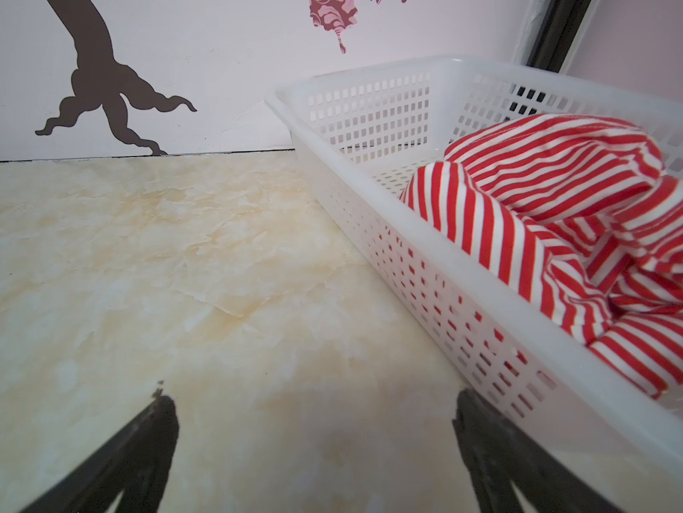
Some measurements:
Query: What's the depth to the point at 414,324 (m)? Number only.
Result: 0.219
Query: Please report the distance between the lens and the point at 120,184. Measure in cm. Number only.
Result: 34.6
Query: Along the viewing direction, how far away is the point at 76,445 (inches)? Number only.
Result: 6.2
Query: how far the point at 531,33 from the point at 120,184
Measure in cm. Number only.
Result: 58.6
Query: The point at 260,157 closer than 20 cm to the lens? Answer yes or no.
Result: no
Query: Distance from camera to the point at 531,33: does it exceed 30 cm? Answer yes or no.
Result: yes
